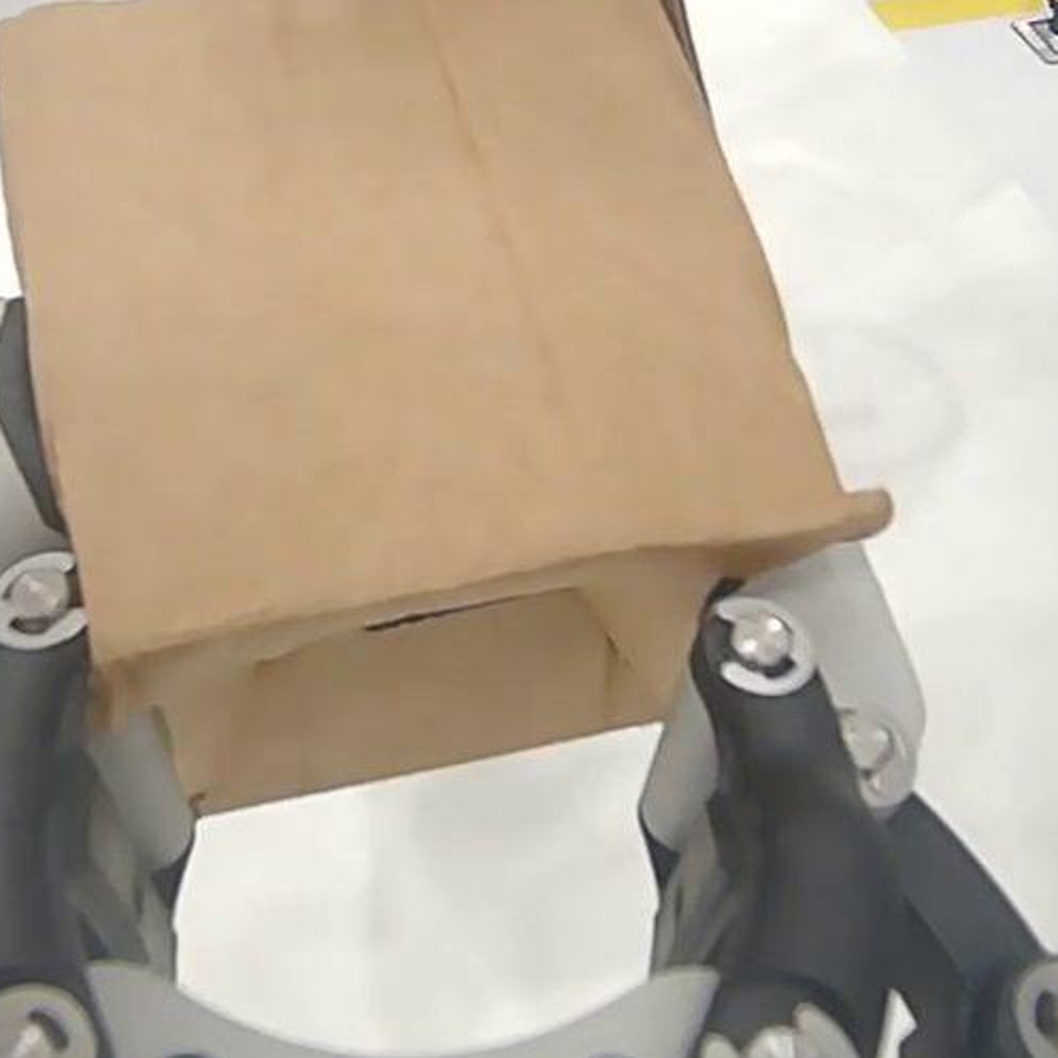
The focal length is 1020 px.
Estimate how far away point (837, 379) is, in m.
0.41
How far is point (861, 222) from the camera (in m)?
0.47
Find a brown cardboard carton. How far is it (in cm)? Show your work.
Position in the image: (416, 384)
Opposite edges: (42, 426), (771, 282)
Size in the image = √((771 − 42)² + (426 − 282)²) = 743 px
Actual size ≈ 7.3 cm
Depth = focal length × actual size ÷ size in the image = 1020 × 7.3 ÷ 743 = 10.0 cm
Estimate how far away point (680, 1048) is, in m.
0.06
